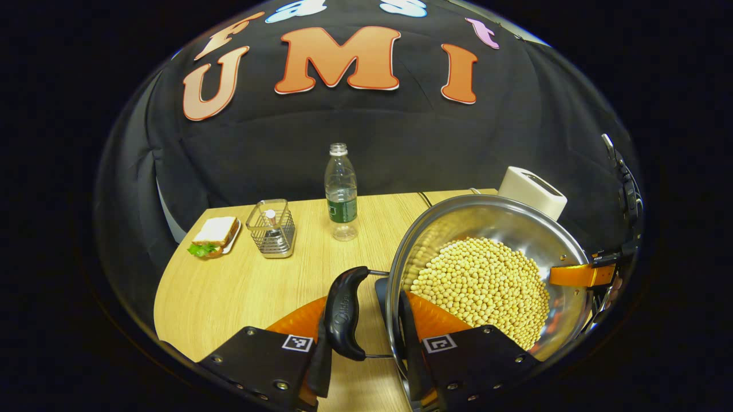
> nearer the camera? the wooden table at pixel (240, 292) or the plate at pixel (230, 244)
the wooden table
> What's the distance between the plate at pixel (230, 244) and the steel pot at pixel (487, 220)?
~53.2cm
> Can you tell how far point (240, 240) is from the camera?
~38.8cm
